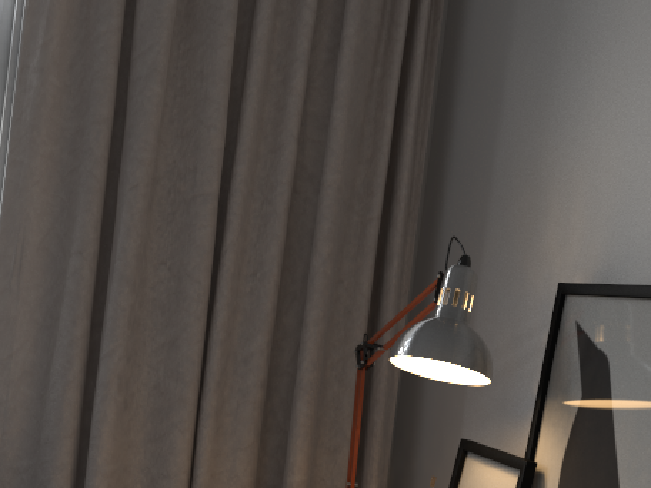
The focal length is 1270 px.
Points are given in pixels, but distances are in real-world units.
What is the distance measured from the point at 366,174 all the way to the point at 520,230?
0.45 metres

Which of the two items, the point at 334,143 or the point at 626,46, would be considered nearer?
the point at 626,46

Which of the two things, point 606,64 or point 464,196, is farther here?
point 464,196

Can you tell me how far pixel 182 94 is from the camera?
2.54 metres

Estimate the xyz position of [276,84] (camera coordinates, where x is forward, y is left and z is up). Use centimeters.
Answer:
(261, 10, 32)

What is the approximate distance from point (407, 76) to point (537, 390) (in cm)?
90

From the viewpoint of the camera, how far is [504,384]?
7.44 feet

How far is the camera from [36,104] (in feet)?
8.01

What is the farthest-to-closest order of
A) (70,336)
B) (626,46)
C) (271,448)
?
1. (271,448)
2. (70,336)
3. (626,46)

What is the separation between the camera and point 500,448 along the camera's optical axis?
2.25 meters

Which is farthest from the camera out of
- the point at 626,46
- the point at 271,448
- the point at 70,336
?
the point at 271,448

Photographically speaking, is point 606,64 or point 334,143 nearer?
point 606,64

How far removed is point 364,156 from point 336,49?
23 centimetres

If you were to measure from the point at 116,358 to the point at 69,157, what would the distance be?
1.33 ft

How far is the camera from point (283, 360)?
2622 millimetres

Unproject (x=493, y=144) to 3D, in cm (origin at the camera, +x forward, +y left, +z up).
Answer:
(247, -32, 19)

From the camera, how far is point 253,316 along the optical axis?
2.55m

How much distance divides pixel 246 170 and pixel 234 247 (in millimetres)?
155

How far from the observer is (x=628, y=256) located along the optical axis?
1.92 m

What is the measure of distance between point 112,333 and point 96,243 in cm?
18

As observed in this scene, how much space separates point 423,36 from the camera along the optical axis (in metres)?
2.64

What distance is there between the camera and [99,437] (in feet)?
7.87

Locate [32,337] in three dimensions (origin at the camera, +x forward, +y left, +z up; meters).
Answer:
(2.45, 0.57, -0.18)
